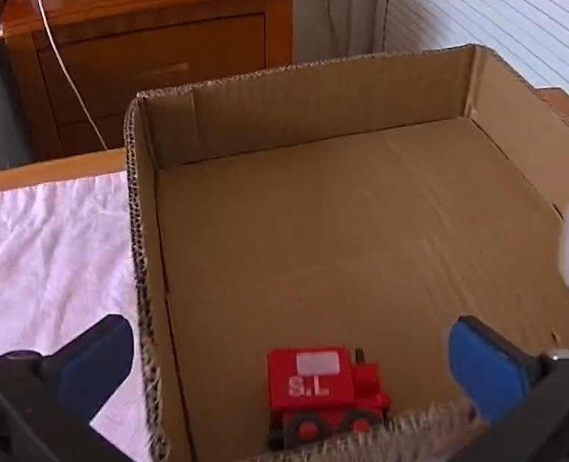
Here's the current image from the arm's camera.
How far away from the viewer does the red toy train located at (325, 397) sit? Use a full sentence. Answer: From the viewpoint of this photo, the red toy train located at (325, 397) is 22.5 centimeters away.
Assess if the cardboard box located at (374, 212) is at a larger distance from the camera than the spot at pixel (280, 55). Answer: No.
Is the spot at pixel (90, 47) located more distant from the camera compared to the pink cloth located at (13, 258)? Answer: Yes.
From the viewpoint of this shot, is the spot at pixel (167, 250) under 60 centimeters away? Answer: Yes.
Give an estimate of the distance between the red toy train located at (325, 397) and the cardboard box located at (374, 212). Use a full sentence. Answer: distance from the red toy train located at (325, 397) to the cardboard box located at (374, 212) is roughly 14.7 centimeters
